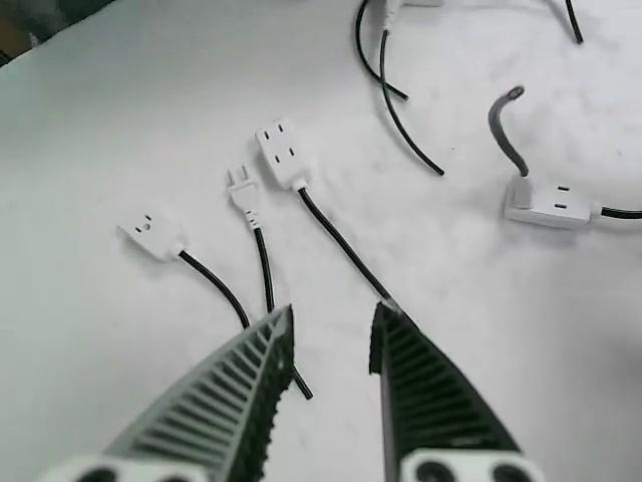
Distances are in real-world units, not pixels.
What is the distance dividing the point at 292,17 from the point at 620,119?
24.6 centimetres

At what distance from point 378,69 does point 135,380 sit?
0.284m

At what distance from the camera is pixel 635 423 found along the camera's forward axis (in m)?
0.267

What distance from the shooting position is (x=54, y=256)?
0.356 metres

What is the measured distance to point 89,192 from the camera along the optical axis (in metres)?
0.361

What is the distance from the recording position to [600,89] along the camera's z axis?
0.308 m

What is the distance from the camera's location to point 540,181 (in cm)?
30.2

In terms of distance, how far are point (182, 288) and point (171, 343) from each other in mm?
39

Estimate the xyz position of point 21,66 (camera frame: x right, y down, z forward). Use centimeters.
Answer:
(-25.4, -14.8, 39.7)

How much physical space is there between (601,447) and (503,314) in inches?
3.63

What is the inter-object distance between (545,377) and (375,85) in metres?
0.226

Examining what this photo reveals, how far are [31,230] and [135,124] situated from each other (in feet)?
0.389

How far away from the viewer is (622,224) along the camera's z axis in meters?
0.290

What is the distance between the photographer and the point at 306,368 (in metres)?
0.304

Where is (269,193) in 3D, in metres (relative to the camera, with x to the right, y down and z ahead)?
(-0.031, -0.032, 0.334)

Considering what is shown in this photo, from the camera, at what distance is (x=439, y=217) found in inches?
12.17

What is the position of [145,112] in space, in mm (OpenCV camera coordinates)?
(-133, -99, 366)

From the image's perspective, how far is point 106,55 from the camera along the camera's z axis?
15.10 inches
